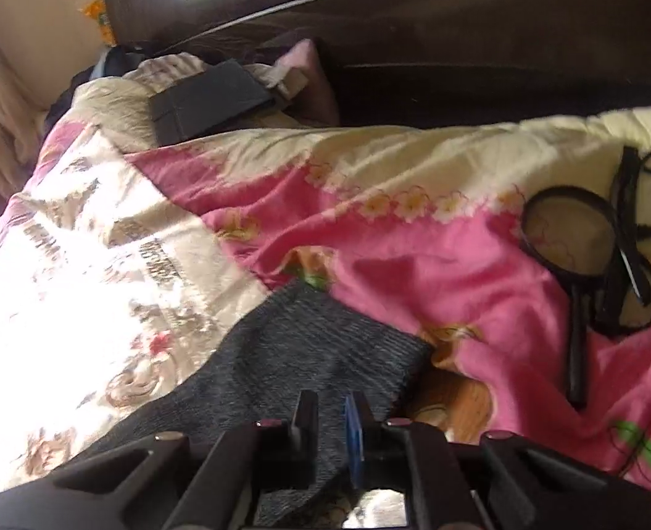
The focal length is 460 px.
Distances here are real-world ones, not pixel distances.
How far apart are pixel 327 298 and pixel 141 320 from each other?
0.177 meters

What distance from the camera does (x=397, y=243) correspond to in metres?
0.286

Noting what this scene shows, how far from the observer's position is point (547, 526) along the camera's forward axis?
51 mm

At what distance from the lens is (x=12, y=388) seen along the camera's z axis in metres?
0.386

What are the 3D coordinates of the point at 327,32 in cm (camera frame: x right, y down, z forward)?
(0.3, -30.0, 54.0)

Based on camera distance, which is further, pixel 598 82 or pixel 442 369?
pixel 598 82

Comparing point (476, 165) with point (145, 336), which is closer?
point (476, 165)

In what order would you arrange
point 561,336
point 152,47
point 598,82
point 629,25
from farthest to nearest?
point 152,47, point 598,82, point 629,25, point 561,336

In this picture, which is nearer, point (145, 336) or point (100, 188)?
point (145, 336)

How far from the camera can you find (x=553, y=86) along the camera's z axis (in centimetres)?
36.1

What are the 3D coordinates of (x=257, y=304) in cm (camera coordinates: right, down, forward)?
(-4.8, 2.8, 32.4)

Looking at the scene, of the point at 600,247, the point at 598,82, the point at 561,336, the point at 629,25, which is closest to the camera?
the point at 561,336

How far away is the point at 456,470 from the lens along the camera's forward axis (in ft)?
0.245

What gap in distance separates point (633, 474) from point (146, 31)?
1.190 meters

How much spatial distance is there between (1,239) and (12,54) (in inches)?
60.17

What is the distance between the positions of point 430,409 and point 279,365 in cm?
9.7

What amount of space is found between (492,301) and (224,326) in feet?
0.628

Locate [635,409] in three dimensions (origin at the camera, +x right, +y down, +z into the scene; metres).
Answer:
(0.120, 0.054, 0.141)

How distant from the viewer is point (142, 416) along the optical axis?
0.271 m

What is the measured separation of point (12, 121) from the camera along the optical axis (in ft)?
5.432

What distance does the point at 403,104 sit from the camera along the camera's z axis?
524 millimetres

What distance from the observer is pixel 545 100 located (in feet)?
1.232

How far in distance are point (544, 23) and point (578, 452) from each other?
13.71 inches
